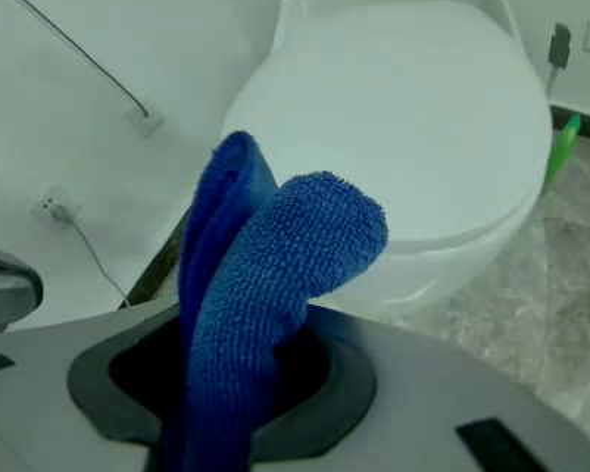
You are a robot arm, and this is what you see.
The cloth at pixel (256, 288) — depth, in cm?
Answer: 6.6 cm
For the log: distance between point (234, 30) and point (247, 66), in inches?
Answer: 6.6 in
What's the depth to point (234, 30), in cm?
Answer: 64.3 cm
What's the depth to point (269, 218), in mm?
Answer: 74 mm
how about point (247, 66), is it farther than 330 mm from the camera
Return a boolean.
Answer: true
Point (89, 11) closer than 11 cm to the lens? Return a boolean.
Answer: false
